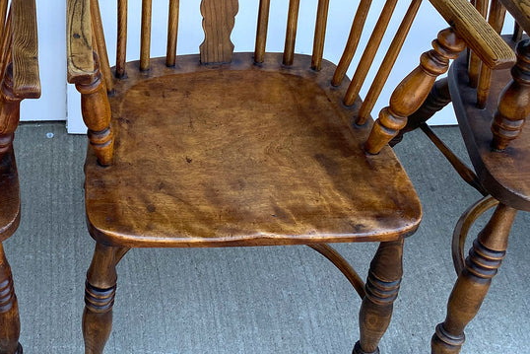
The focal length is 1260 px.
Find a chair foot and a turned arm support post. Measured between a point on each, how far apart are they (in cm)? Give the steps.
Chair foot: at (471, 290), depth ≈ 209.2 cm
Turned arm support post: at (414, 90), depth ≈ 189.4 cm
Difference in the image plane ≈ 35.0 cm
Depth difference = 209.2 − 189.4 = 19.8 cm
Distance = √(difference in the image plane² + depth difference²) = √(35.0² + 19.8²) = 40.2 cm
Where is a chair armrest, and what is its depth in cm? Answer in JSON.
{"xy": [78, 14], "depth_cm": 181.5}
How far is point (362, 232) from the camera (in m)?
1.900
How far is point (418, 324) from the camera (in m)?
2.349
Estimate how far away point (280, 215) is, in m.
1.920
